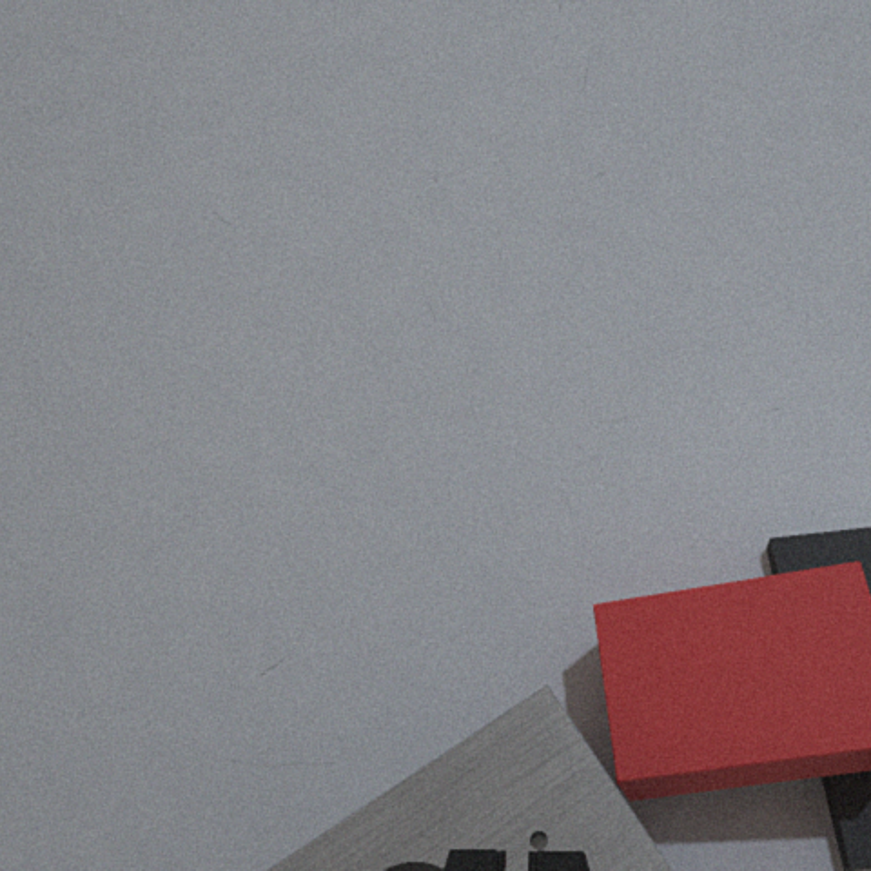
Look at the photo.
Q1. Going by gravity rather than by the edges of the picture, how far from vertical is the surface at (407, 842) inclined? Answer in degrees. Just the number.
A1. 90

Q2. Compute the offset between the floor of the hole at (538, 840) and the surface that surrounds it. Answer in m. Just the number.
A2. 0.007

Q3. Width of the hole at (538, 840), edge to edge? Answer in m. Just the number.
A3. 0.005

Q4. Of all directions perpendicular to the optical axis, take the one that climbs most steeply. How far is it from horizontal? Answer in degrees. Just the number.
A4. 32

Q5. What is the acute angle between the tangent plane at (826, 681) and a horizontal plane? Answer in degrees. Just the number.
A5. 8

